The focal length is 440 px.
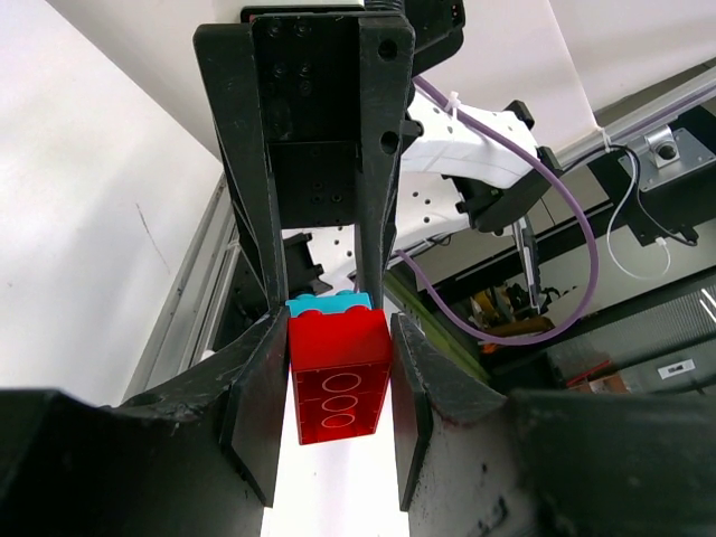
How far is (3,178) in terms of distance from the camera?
1.416ft

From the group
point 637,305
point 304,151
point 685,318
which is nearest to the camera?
point 304,151

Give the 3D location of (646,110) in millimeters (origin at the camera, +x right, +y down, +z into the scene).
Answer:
(465, -262, 702)

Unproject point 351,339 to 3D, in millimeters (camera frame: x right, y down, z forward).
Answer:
(-2, 21, 137)

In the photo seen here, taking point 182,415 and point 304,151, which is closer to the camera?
point 182,415

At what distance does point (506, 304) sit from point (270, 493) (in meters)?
5.305

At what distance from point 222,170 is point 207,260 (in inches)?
7.47

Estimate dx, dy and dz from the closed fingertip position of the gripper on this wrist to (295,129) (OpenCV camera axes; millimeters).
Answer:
(-21, -79, 40)

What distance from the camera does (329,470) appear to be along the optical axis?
2.066ft

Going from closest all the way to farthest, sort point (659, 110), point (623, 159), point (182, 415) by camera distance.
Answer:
point (182, 415), point (659, 110), point (623, 159)

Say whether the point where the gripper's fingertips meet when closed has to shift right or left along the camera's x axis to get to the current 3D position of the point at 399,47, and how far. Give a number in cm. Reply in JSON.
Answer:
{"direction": "right", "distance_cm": 2.2}

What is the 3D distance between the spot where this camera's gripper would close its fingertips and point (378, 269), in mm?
35

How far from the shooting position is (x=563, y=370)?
395.7cm

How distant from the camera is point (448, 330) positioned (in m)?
4.035

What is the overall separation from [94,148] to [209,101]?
1.562ft

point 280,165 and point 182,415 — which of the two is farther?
point 280,165

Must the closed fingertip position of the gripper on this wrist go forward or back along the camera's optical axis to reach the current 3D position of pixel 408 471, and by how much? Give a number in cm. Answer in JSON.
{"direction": "back", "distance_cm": 5.5}

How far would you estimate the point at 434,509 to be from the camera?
7.3cm

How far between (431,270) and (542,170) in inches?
140.79

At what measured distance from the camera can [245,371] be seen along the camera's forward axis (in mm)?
91

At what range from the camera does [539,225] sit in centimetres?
345.3

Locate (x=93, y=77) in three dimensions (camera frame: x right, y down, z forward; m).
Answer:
(-0.362, -0.266, 0.594)

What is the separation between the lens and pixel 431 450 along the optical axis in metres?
0.072

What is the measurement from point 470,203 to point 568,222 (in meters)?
3.163

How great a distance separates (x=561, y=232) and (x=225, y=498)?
11.830 feet

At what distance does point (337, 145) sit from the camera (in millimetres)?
197

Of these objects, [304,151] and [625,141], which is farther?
[625,141]
